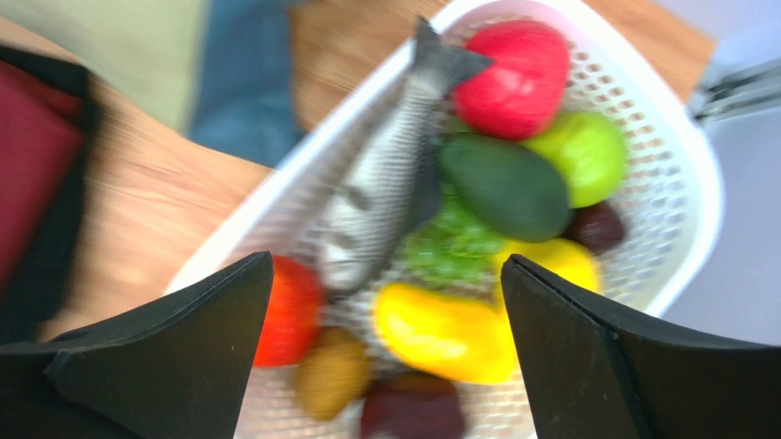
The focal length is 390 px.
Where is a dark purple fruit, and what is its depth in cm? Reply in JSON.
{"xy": [413, 404], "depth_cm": 26.7}
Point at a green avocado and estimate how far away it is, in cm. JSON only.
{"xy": [505, 180], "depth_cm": 23.6}
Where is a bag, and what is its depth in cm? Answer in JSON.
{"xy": [191, 55], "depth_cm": 21.9}
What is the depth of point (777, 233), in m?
0.293
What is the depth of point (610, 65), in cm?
25.6
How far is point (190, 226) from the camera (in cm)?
30.9
